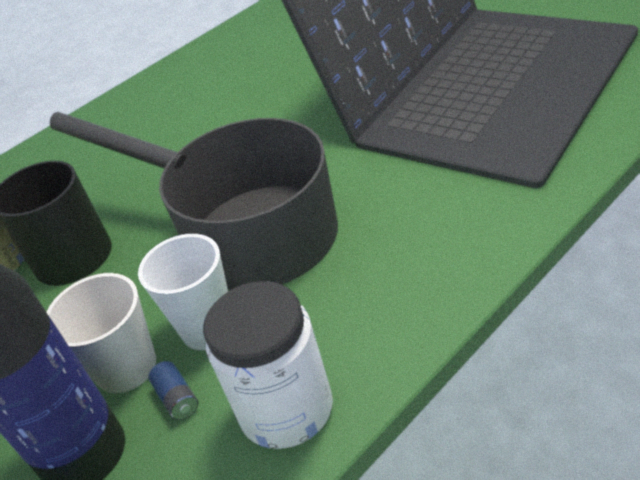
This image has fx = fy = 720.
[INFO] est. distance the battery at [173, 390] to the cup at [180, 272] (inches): 4.6
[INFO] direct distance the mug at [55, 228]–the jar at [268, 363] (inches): 13.4
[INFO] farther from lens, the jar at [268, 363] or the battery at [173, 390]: battery
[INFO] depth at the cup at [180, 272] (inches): 26.9
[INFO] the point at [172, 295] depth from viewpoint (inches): 24.2
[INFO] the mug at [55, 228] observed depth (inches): 29.2
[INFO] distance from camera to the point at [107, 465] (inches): 23.4
